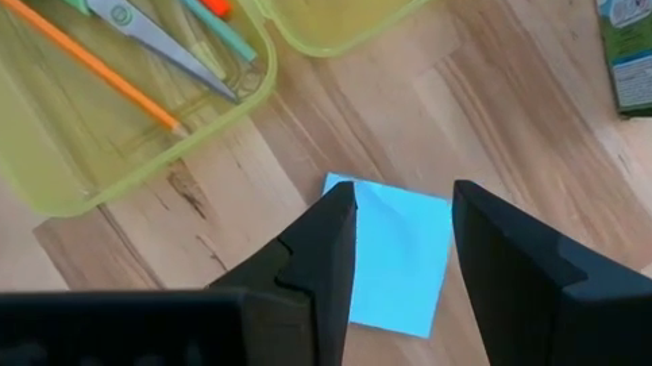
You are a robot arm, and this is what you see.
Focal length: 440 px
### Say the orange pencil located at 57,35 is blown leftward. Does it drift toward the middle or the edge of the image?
The edge.

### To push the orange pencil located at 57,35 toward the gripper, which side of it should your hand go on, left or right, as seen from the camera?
Left.

